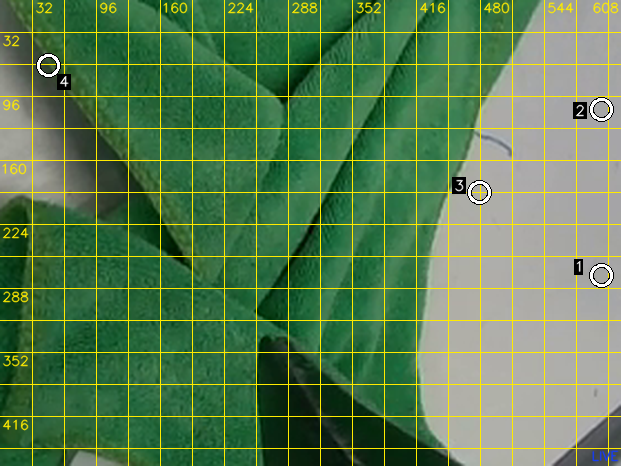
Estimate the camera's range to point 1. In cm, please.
37.1 centimeters.

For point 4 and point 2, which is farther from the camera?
Point 2.

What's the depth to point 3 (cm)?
32.0 centimeters.

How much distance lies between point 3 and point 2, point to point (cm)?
7.4 centimeters.

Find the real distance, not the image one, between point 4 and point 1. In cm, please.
24.8 centimeters.

